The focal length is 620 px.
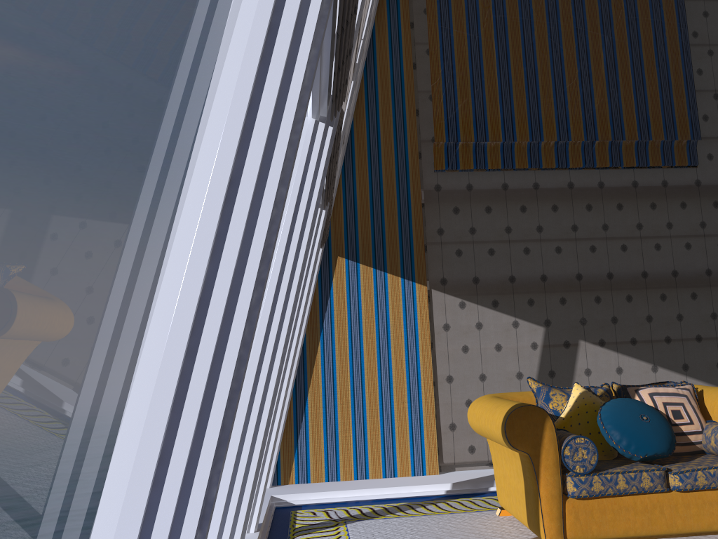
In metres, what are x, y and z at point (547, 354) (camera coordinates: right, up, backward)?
(1.64, -0.73, -5.82)

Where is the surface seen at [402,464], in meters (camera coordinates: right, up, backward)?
(0.26, -1.67, -5.52)

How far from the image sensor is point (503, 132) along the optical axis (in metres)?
5.91

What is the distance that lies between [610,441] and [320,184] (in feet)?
7.78

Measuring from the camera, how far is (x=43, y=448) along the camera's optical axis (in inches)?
732

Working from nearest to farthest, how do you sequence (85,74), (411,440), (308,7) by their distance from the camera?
(308,7) → (411,440) → (85,74)

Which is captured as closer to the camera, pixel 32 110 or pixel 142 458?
pixel 142 458

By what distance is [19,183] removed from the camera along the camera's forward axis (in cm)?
2025

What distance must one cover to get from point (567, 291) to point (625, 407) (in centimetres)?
223

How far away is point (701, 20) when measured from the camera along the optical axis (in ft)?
21.2

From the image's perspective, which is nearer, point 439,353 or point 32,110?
point 439,353

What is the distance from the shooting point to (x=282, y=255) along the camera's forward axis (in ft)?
8.58

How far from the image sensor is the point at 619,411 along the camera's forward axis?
379cm

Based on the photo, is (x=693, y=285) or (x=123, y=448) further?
(x=693, y=285)

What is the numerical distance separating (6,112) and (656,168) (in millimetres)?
21196

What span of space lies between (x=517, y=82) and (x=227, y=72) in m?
3.48

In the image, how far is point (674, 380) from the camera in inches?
232

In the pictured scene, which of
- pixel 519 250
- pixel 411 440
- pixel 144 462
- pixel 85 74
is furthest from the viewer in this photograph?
pixel 85 74

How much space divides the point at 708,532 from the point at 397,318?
2890 mm

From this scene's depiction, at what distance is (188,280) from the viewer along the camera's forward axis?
1.08m

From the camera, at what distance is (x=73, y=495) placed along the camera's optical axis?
1830 centimetres

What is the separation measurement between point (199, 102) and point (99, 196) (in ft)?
15.4

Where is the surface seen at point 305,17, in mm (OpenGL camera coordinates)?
(-129, 495, -1191)
